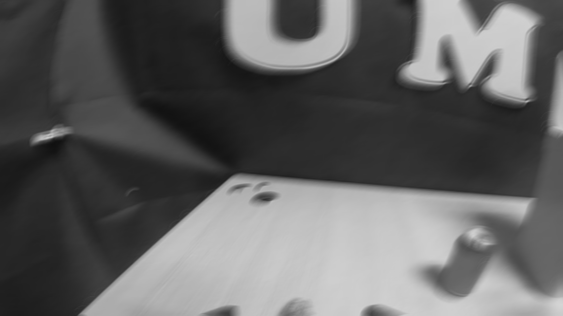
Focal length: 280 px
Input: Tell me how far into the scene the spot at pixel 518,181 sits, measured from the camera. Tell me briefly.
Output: Somewhere near 54.2 centimetres.
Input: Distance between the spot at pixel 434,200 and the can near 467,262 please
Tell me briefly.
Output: My estimate is 39.5 centimetres.
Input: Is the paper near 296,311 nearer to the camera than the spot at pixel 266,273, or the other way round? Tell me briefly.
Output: The paper near 296,311 is in front.
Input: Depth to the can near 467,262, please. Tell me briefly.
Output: Approximately 27.9 centimetres.
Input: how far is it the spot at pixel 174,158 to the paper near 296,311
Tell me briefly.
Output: My estimate is 59.3 centimetres.
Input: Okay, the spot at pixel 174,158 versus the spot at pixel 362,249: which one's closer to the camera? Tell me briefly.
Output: Should be the spot at pixel 362,249.
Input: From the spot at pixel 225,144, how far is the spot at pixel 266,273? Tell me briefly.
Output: Looks like 43.5 centimetres.
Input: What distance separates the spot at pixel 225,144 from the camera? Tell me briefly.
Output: Looks like 72.2 centimetres.
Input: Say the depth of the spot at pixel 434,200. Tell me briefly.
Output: Looks like 63.8 centimetres.
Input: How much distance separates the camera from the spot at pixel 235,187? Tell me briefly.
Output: Estimated at 72.6 centimetres.
